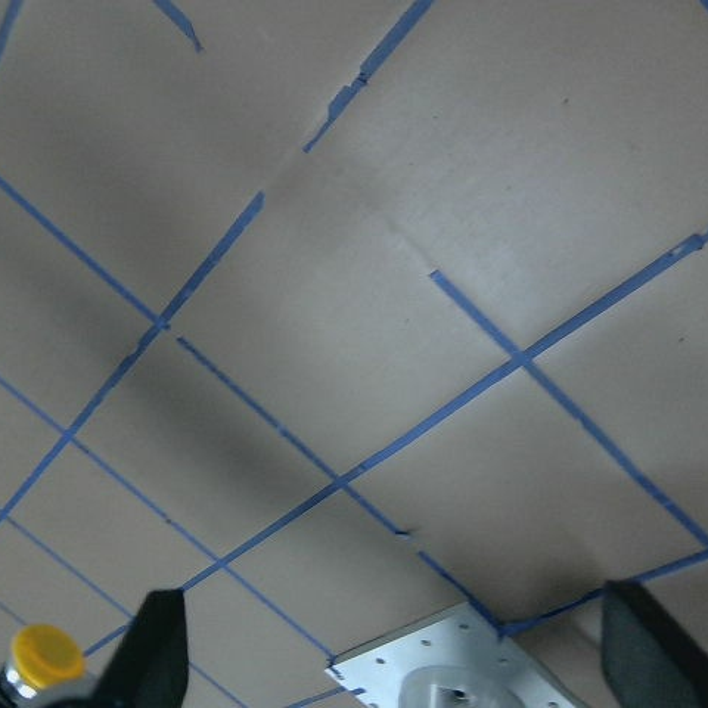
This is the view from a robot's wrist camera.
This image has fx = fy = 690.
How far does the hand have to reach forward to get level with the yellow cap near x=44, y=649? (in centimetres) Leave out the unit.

27.9

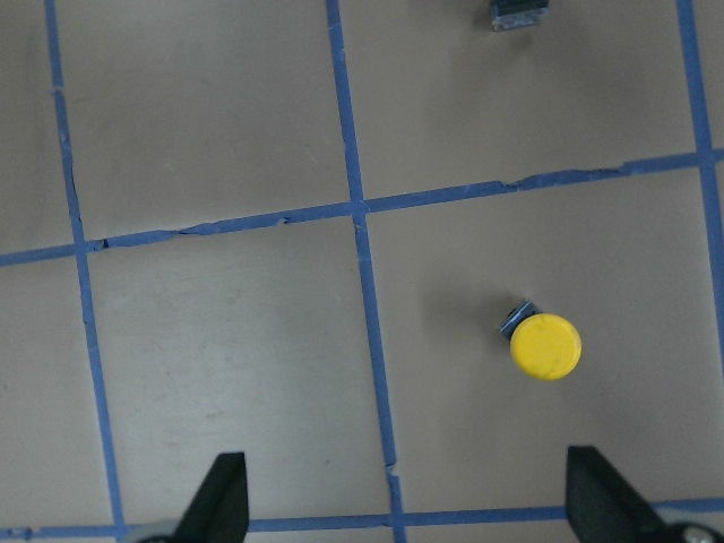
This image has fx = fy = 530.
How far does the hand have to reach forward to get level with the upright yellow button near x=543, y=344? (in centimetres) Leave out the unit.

14.6

